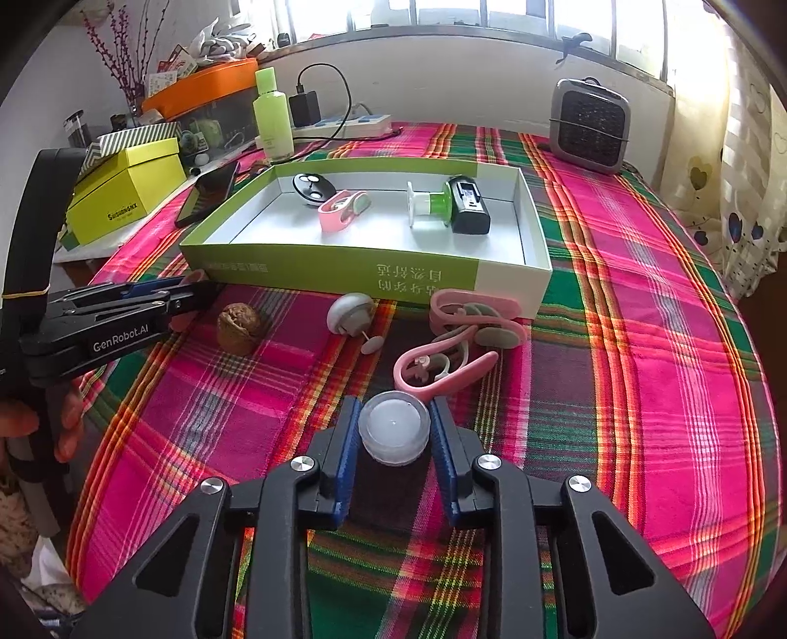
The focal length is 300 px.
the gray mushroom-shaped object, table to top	1.0 inches
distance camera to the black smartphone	12.6 inches
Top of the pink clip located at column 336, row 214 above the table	0.8 inches
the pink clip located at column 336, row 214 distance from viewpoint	8.4 inches
